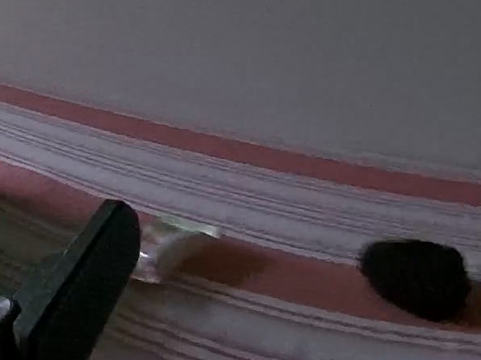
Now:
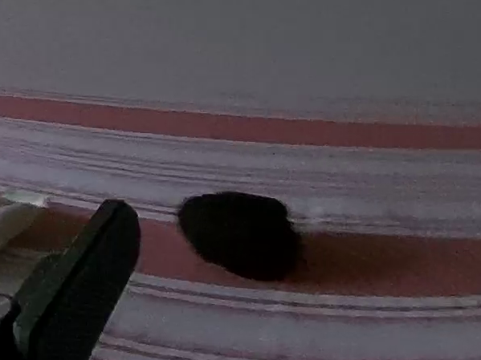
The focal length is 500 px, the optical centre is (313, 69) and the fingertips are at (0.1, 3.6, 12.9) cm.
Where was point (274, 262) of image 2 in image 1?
[445, 306]
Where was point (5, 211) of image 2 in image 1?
[175, 238]
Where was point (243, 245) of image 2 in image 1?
[421, 289]
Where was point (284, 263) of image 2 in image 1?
[452, 307]
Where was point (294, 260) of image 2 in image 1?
[459, 305]
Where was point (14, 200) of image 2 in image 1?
[179, 228]
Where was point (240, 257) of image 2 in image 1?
[417, 300]
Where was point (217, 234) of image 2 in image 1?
[398, 278]
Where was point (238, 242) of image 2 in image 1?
[417, 286]
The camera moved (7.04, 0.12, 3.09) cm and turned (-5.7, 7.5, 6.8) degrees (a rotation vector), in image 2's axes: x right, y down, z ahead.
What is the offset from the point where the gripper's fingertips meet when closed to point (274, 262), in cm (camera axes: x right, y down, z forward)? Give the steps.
Match in image 1: (445, 306)
Lens distortion: too large to triangulate
Estimated depth ~ 22.4 cm
Right of the camera ~ -1.9 cm
Down from the camera ~ 9.2 cm
Offset = (right, down, depth) - fingertips = (-1.9, 9.2, 22.4) - (0.1, 3.6, 12.9) = (-2.0, 5.6, 9.5) cm
If I closed now, would that point be between the fingertips? no
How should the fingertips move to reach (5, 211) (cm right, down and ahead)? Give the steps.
Match in image 1: (175, 238)
Lens distortion: too large to triangulate
Estimated depth ~ 22.8 cm
Right of the camera ~ -17.0 cm
Down from the camera ~ 7.8 cm
Offset = (right, down, depth) - fingertips = (-17.0, 7.8, 22.8) - (0.1, 3.6, 12.9) = (-17.1, 4.2, 9.9) cm
If I closed now, would that point be between the fingertips? no
